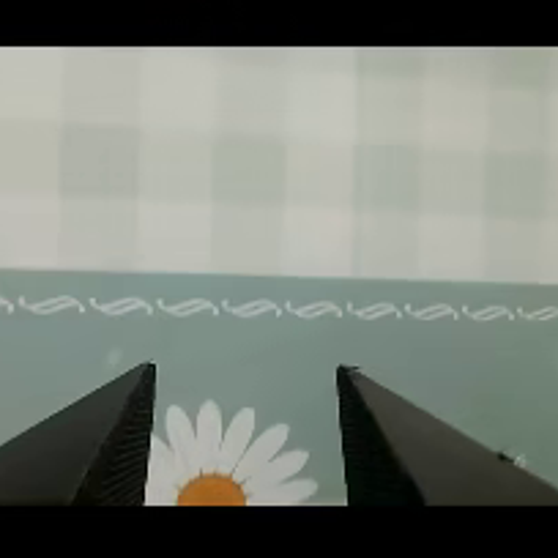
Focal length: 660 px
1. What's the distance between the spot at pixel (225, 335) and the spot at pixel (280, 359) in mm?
34 mm
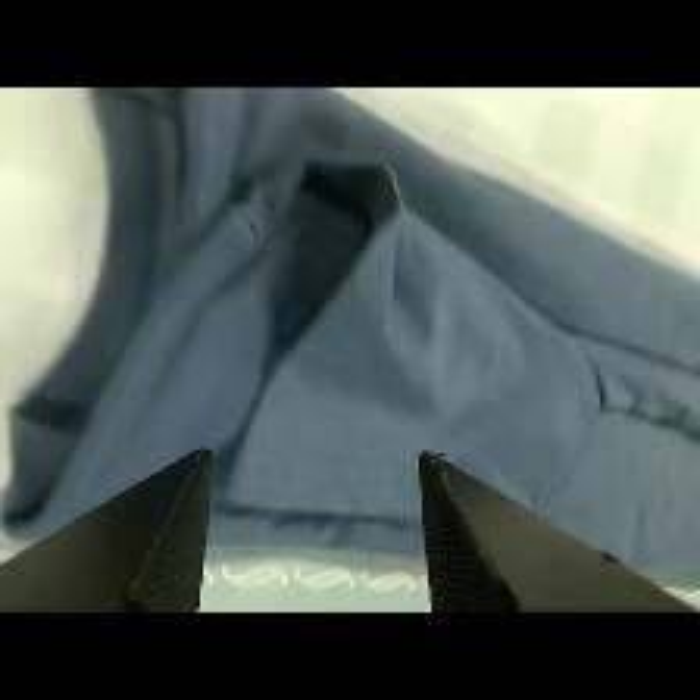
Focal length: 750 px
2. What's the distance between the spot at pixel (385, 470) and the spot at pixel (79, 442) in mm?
140 mm
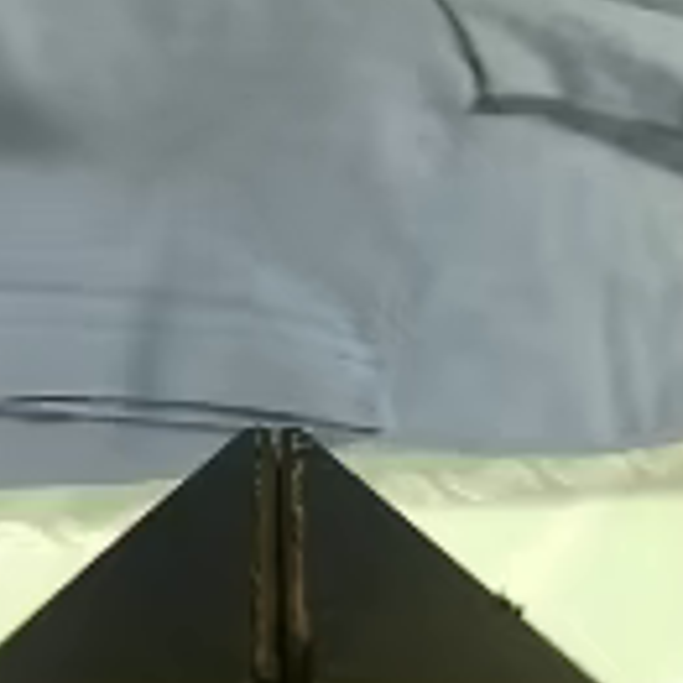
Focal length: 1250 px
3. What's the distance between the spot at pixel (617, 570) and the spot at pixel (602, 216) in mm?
104 mm
